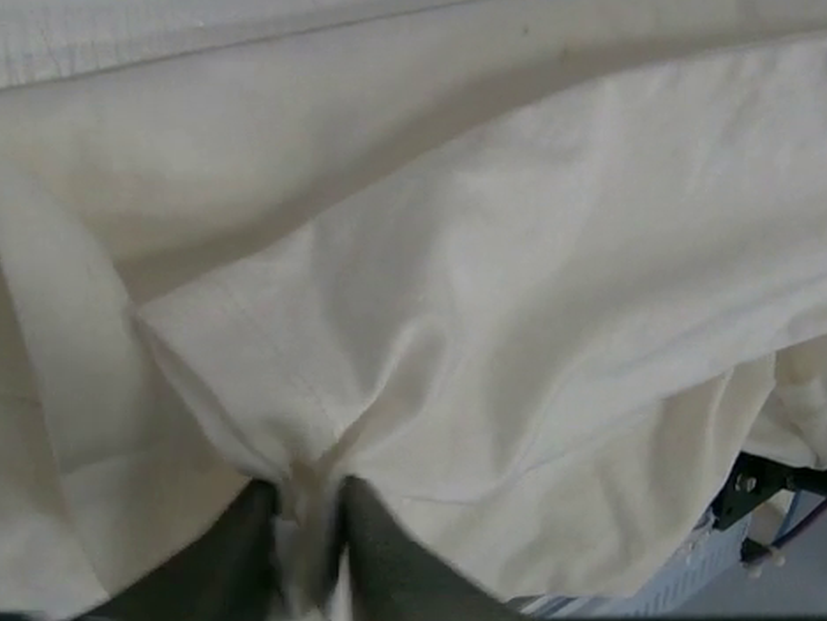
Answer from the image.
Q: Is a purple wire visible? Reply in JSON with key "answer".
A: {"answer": "yes"}
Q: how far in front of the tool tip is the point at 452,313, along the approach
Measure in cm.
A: 6.5 cm
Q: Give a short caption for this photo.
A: Gripper pinching cream fabric
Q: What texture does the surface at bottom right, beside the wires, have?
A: Rows of small slots
